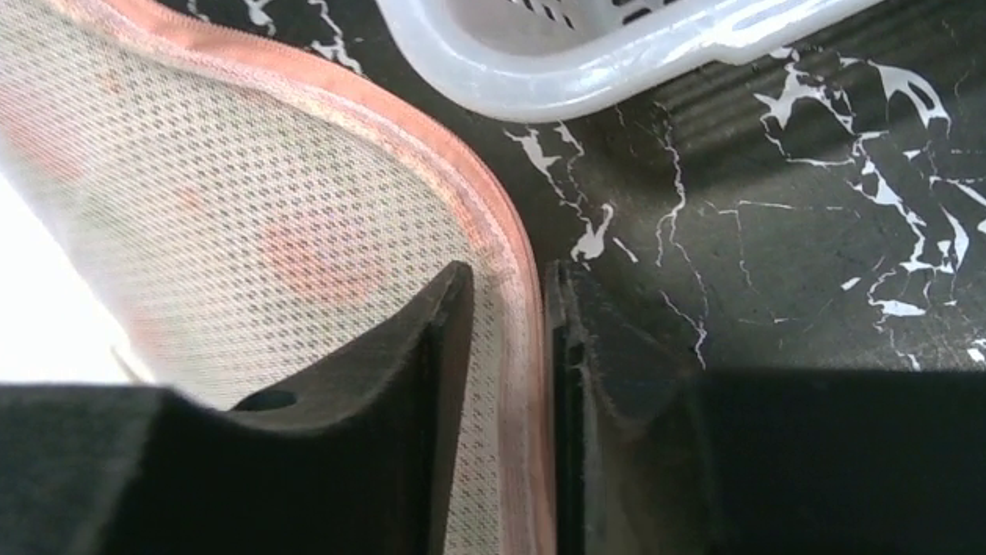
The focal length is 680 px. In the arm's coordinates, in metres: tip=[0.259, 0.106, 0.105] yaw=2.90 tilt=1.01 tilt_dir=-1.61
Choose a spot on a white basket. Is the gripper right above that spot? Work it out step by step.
White basket: at (532, 54)
Going straight down, the gripper lands at: (512, 276)
Error right in the image ≈ 0.005 m
Error up in the image ≈ 0.051 m
Image right, in the arm's axes = (cos(yaw), sin(yaw)) = (cos(2.90), sin(2.90)) = (-0.971, 0.239)
Image up, in the arm's axes = (-sin(yaw), cos(yaw)) = (-0.239, -0.971)
Move = error right × image right + error up × image up = 0.005 × (-0.971, 0.239) + 0.051 × (-0.239, -0.971) = (-0.017, -0.048) m
Goal = tip + move = (0.259, 0.106) + (-0.017, -0.048) = (0.242, 0.058) m
Distance to move = √((-0.017)² + (-0.048)²) = 0.051 m
Lined up (within 0.02 m)? 0.051 ≥ 0.02, so no
